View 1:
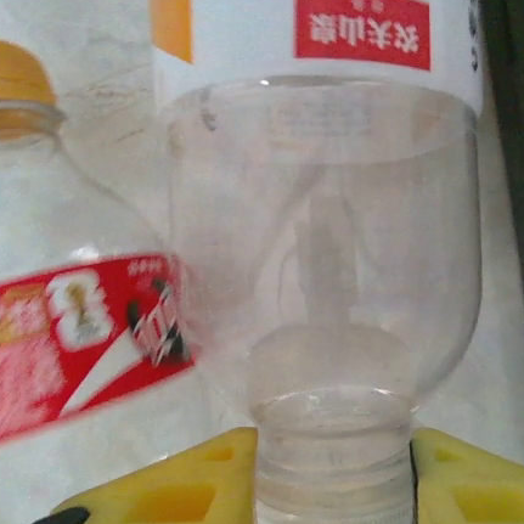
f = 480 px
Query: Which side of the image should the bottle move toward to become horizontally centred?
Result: Right
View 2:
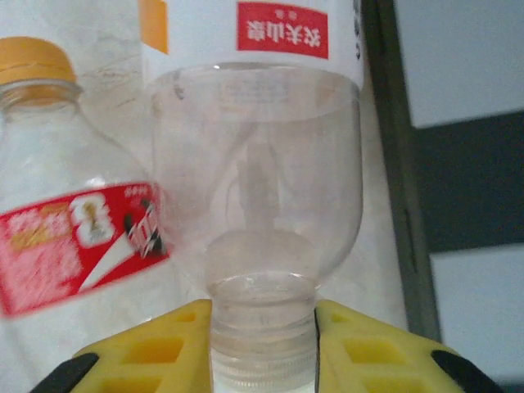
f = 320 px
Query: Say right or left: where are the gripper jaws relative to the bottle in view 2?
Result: Right
